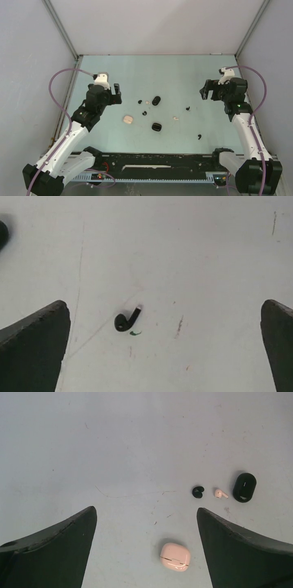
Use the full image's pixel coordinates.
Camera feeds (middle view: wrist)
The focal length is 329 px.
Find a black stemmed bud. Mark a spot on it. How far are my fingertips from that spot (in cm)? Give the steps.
Where the fingertips would meet: at (163, 307), depth ≈ 14.9 cm
Black stemmed bud: at (122, 321), depth ≈ 33.2 cm
Forward = object depth − fingertip depth = 33.2 − 14.9 = 18.3 cm
Right of the fingertips ≈ -4.2 cm
Down from the fingertips ≈ 3.6 cm
Distance = √(forward² + right² + down²) = √(18.3² + (-4.2)² + 3.6²) = 19.1 cm
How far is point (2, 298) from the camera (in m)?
0.372
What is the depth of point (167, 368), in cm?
32.1
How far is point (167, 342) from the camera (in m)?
0.326
